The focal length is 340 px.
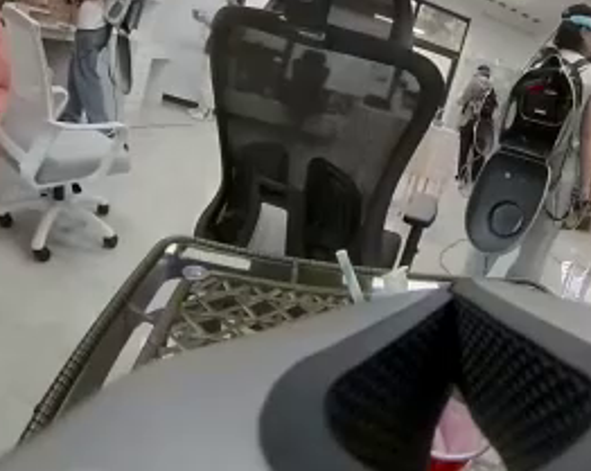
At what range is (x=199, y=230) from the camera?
75.6 cm

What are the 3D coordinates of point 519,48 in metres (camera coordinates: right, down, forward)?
(2.337, -1.964, 2.697)

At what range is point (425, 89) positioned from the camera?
1.389ft

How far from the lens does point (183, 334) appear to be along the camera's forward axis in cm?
33.6

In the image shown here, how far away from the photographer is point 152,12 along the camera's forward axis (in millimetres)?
2862

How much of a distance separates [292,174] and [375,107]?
0.727ft

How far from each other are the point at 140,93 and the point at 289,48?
2.997 meters

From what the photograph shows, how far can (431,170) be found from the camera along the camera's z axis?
1.911 meters

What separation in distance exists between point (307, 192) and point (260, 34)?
29.3cm

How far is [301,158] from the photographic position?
61.4cm

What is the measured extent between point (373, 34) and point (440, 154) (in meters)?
1.624

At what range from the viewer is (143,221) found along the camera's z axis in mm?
1592

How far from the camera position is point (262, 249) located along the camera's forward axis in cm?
64.3

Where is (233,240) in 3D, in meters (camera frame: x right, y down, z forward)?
(-0.127, 0.011, 0.750)

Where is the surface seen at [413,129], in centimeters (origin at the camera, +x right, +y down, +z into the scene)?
(17.2, -15.5, 47.1)

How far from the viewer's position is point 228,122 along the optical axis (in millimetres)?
638

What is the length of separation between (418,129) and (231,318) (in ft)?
1.164
